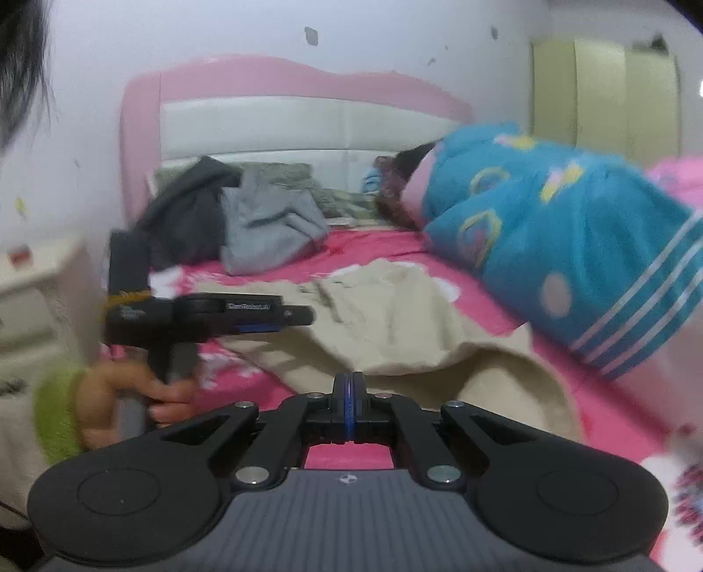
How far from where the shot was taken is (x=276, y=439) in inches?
2.82

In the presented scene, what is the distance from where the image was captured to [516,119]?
183.9 cm

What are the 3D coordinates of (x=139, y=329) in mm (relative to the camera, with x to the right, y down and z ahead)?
(-142, 22, 192)

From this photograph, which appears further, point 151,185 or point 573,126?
point 573,126

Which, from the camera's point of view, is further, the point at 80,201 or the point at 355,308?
the point at 80,201

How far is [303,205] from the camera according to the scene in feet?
2.40

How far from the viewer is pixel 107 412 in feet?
0.64

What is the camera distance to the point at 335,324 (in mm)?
453

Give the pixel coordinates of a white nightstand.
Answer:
[39, 299]

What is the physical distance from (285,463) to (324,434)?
0.03m

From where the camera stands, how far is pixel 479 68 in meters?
1.50

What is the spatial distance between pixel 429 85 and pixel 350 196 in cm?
80.0

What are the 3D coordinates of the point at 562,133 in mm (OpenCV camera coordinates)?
(1481, -1125, 1668)

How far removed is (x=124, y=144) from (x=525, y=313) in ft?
3.71

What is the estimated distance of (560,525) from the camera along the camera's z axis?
1.48 inches

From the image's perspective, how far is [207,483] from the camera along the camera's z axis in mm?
53

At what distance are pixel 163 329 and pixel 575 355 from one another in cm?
48.6

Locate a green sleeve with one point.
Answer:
[58, 414]

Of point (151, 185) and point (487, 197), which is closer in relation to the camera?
point (487, 197)
